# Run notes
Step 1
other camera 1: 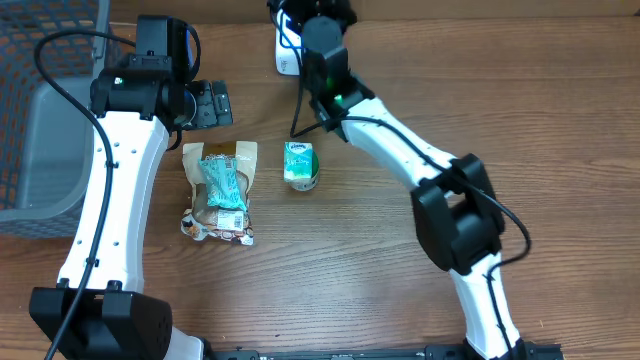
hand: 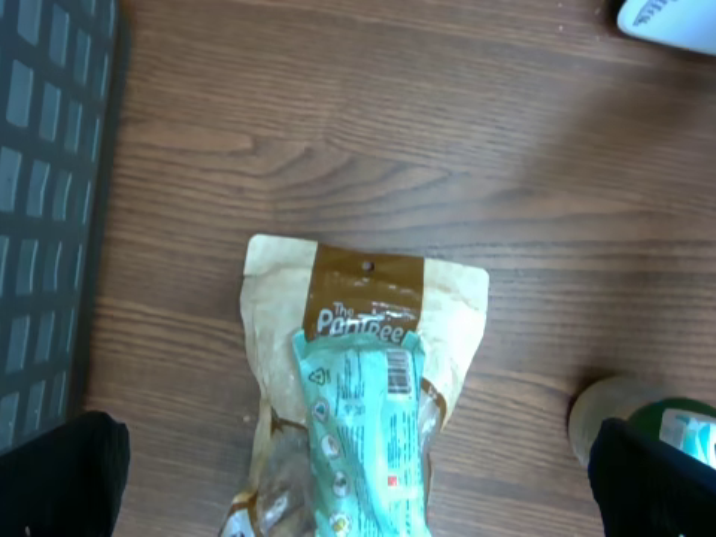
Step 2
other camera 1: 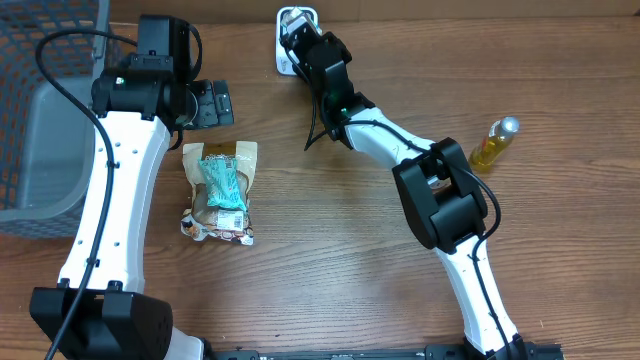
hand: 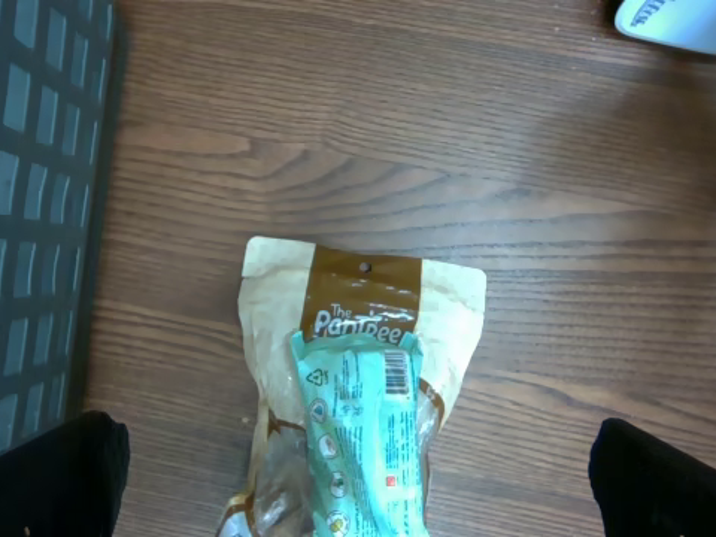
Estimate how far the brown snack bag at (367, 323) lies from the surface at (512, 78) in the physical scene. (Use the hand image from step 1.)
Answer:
Looks like 18.5 cm.
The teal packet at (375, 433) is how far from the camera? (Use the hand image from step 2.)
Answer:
Around 26.5 cm.
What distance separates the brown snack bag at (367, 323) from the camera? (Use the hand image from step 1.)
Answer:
Roughly 28.6 cm.
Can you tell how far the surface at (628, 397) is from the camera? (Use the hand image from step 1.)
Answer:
27.0 cm from the camera.
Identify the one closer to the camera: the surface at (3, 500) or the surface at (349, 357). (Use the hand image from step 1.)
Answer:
The surface at (3, 500) is closer to the camera.
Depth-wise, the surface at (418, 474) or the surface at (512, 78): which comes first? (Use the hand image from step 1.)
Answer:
That's the surface at (418, 474).
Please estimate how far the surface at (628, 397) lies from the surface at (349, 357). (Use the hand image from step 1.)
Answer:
15.8 cm or so.
